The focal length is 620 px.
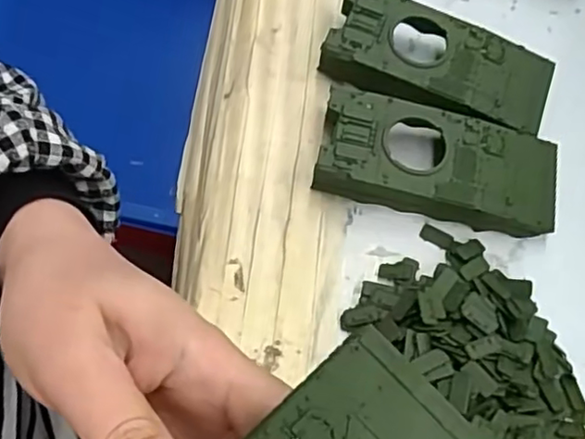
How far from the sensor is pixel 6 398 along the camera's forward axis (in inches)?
11.62

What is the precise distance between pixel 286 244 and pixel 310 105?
0.071 m

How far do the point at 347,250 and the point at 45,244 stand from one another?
0.416 ft

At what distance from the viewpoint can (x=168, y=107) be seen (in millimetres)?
909

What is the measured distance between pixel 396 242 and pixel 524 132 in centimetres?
7.7

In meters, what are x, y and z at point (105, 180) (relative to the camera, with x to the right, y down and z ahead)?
(-0.080, -0.016, 0.263)

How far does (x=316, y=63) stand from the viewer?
0.302 m

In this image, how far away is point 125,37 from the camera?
83.1 cm

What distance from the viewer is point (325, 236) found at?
273mm

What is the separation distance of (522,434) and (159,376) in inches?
5.35

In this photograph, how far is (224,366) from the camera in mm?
177

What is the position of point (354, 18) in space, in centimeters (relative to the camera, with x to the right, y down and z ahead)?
(2.8, -9.3, 30.1)

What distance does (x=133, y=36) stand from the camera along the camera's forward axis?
828mm

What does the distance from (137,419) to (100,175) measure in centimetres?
12.6

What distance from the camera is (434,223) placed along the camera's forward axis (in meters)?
0.280

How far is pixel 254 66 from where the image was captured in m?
0.306

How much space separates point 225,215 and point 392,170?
7.4cm

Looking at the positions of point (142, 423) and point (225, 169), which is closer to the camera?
point (142, 423)

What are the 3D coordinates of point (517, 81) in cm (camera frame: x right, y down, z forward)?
(10.4, -6.3, 30.2)
